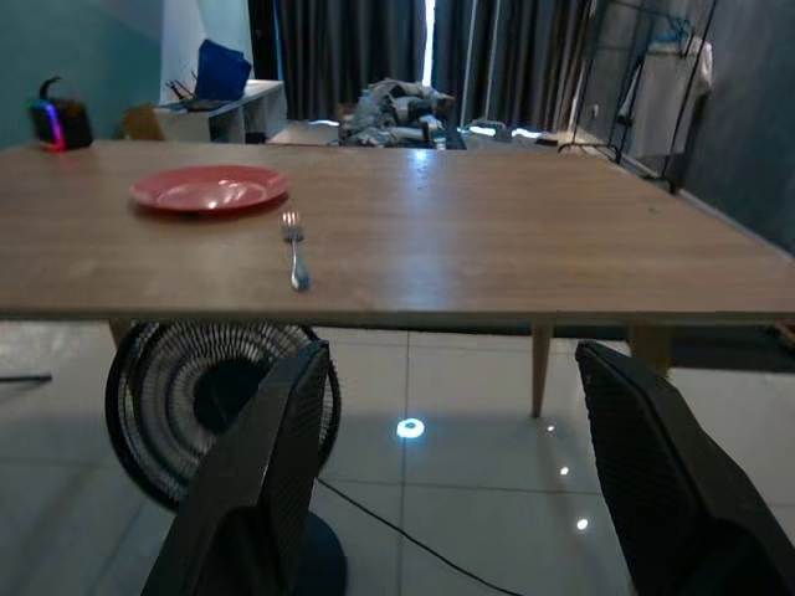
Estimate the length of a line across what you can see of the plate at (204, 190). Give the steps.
Physical size ≈ 22.5 cm
Opposite edges: (129, 193), (288, 187)
Apparent size = √((288 − 129)² + (193 − 187)²) = 159 px
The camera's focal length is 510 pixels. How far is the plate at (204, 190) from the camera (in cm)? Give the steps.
Distance = focal length × physical size / apparent size = 510 × 22.5 / 159 = 72.2 cm
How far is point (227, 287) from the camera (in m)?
0.51
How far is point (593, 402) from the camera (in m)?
0.10
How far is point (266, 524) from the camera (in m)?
0.07
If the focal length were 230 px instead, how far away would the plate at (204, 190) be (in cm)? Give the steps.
Distance = focal length × physical size / apparent size = 230 × 22.5 / 159 = 32.5 cm
